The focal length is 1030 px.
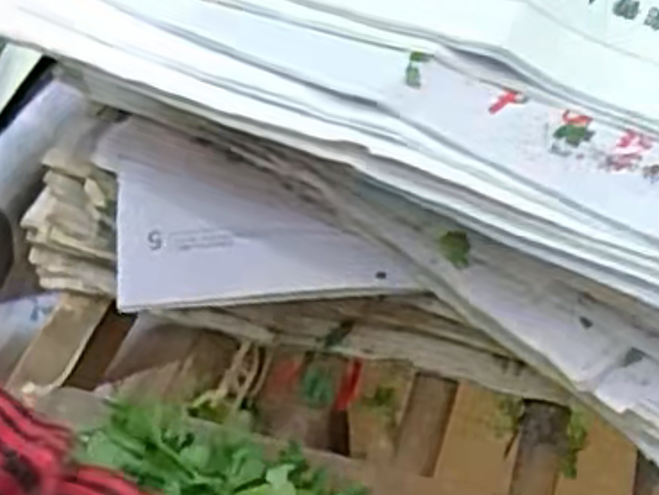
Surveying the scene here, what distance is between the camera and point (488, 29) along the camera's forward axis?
460 millimetres

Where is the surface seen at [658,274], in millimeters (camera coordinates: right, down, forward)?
(131, 11, 397)

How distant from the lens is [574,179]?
42.0 cm

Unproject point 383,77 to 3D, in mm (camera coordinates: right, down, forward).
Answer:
(25, -74, 445)

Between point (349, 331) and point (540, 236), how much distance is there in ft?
0.484

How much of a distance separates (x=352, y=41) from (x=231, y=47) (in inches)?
2.17

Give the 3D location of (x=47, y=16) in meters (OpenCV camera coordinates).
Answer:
(-0.125, -0.105, 0.488)

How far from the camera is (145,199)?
52.1cm

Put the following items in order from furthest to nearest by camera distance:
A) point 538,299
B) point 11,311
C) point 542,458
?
point 11,311 → point 542,458 → point 538,299

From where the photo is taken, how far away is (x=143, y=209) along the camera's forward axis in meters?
0.518

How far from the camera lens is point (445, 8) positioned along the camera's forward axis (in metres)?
0.470

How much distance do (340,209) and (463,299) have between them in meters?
0.082

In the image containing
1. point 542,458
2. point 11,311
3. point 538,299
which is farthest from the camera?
point 11,311

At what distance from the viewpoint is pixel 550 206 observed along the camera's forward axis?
41.5 cm

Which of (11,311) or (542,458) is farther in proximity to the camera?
(11,311)

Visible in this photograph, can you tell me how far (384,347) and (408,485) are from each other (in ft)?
0.255

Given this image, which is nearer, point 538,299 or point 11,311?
point 538,299

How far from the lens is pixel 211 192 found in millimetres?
522

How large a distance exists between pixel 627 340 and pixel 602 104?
0.341 feet

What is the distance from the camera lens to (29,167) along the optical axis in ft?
2.039

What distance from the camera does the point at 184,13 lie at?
48.8cm

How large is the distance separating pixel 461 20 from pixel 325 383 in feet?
0.630
